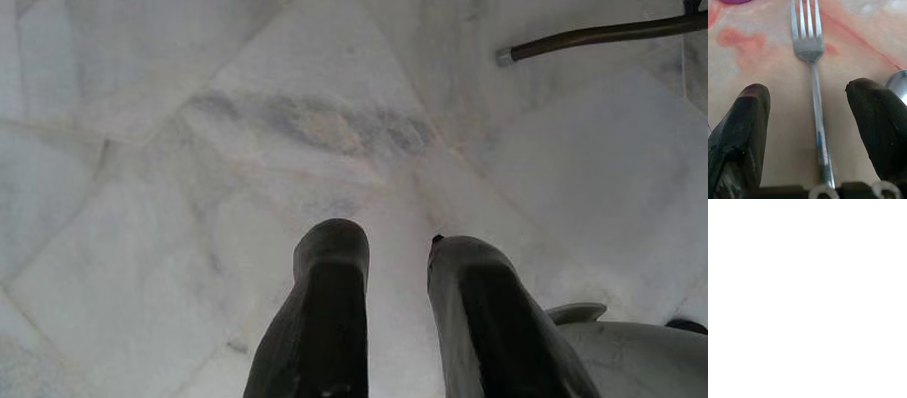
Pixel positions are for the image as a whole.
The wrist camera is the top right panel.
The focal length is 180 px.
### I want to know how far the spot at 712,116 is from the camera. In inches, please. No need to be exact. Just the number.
5

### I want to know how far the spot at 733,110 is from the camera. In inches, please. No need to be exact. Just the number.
3

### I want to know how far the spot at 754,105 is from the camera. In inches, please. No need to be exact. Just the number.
3

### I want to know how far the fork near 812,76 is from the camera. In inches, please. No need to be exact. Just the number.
5

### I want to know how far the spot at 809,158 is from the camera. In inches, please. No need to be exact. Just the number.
4

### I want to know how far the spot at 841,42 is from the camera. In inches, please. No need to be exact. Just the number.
6

